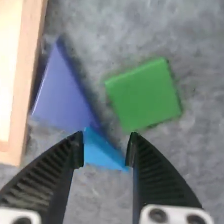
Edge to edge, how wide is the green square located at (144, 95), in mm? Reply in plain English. About 38 mm, judging by the image.
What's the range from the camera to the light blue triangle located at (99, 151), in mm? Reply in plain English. It's 137 mm away.
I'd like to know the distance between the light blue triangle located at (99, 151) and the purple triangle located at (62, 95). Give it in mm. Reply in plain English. Around 40 mm.
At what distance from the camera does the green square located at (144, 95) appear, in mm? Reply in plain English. The depth is 133 mm.
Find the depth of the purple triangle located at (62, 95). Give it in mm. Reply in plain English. I'd estimate 131 mm.
